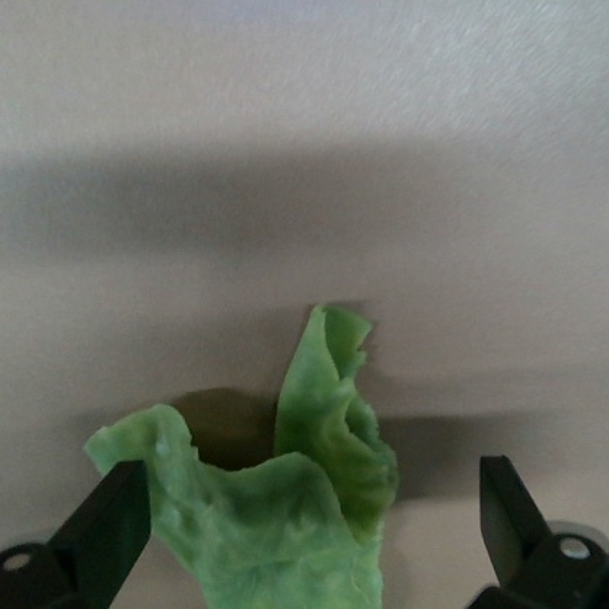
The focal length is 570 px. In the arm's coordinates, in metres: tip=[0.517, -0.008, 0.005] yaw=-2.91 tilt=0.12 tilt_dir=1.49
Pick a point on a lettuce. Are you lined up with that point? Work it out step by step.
Lettuce: pixel (283, 532)
Where the gripper would land: (315, 466)
Error right in the picture ≈ -0.009 m
Error up in the picture ≈ -0.015 m
Picture right, in the arm's axes = (cos(yaw), sin(yaw)) = (cos(-2.91), sin(-2.91)) = (-0.973, -0.230)
Picture up, in the arm's axes = (-sin(yaw), cos(yaw)) = (0.230, -0.973)
Move = error right × picture right + error up × picture up = -0.009 × (-0.973, -0.230) + (-0.015) × (0.230, -0.973) = (0.005, 0.017) m
Target = tip + move = (0.517, -0.008) + (0.005, 0.017) = (0.522, 0.009) m
Distance to move = √(0.005² + 0.017²) = 0.018 m
Lined up (within 0.02 m)? 0.018 < 0.02, so yes
